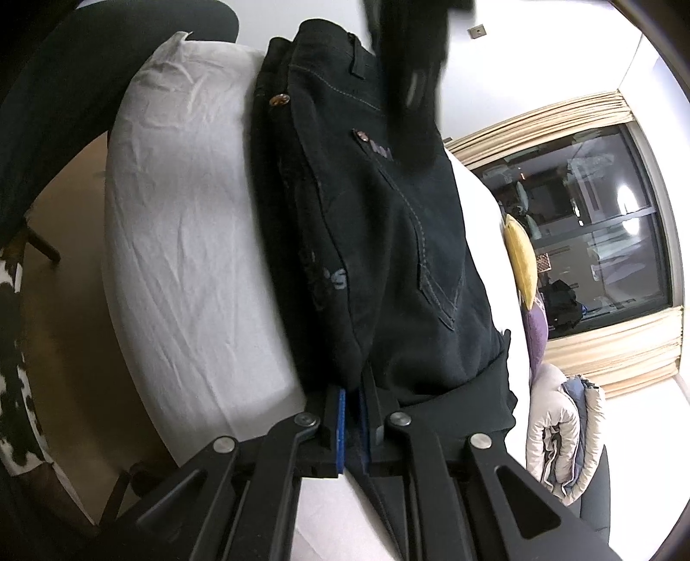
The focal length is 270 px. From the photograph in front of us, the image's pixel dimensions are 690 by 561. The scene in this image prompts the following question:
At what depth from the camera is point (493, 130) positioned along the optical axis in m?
1.70

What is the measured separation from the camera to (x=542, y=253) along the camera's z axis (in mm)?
2243

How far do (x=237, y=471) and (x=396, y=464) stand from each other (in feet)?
0.15

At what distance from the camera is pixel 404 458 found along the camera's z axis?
0.214 ft

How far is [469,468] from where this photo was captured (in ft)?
0.19

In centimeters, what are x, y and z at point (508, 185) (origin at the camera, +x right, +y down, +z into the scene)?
(177.4, -121.7, 232.3)

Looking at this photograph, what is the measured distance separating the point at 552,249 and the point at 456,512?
10.094 ft

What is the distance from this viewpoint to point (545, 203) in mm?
2133

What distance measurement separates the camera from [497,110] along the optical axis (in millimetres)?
1477

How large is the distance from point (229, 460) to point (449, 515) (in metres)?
0.06

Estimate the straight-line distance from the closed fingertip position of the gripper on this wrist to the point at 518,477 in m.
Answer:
0.09

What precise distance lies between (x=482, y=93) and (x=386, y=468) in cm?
209.9

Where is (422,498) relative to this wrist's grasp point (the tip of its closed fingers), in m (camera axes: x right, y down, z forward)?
(0.017, 0.010, -0.083)

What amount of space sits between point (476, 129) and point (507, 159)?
1.846 ft

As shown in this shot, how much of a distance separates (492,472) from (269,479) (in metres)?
0.06

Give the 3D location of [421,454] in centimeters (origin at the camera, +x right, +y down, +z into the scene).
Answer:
(2.1, 4.3, 6.3)

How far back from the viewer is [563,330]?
6.246 feet

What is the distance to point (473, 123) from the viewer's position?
1.68 m

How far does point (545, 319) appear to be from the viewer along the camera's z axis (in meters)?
1.11

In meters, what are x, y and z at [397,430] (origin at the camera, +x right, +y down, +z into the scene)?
(0.016, 0.041, 0.073)
